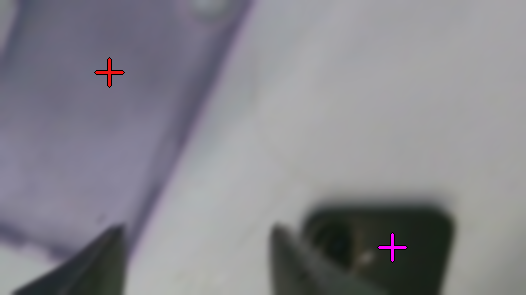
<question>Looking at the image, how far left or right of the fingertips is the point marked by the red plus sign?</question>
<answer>0.032 metres left or so.</answer>
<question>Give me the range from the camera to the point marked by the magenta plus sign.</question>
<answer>Around 0.208 metres.</answer>
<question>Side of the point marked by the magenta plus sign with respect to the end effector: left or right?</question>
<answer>Pretty sure it's right.</answer>
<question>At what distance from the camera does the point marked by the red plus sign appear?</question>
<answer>Somewhere near 0.175 metres.</answer>
